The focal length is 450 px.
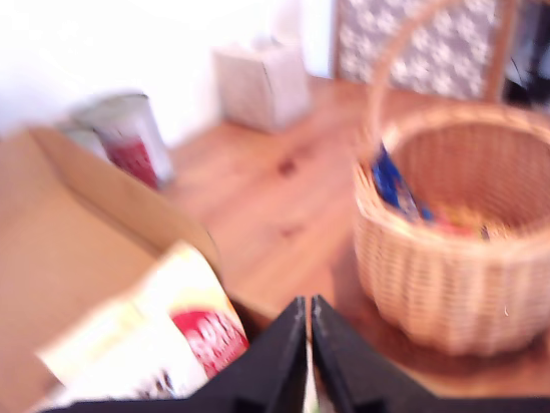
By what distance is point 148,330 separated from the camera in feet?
0.994

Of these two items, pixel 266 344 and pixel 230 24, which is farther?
pixel 230 24

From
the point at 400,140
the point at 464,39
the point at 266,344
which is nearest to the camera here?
the point at 266,344

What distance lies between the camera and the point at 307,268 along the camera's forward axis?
469 millimetres

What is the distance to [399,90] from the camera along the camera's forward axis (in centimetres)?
79.6

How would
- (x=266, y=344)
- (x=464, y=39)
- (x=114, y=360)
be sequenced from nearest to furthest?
(x=266, y=344) < (x=114, y=360) < (x=464, y=39)

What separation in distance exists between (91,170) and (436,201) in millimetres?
348

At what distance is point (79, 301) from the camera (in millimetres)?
354

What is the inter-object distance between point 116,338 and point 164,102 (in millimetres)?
484

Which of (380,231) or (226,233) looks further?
(226,233)

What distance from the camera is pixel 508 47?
671 millimetres

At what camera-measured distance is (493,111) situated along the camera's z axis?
1.423 ft

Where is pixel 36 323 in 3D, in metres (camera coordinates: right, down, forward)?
(-0.174, 0.086, 0.340)

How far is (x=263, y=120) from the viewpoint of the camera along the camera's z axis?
2.405 ft

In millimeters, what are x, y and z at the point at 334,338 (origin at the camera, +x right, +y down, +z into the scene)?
(13, 30, 102)

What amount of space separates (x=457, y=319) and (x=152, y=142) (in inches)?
17.33

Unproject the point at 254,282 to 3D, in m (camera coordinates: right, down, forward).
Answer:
(-0.020, 0.078, 0.464)

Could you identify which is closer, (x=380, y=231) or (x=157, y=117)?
(x=380, y=231)

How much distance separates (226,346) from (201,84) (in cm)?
53.7

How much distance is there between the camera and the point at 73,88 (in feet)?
1.977

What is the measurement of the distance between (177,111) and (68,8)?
217 millimetres

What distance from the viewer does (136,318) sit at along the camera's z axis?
314 mm

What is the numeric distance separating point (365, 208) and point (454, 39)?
1.619 ft
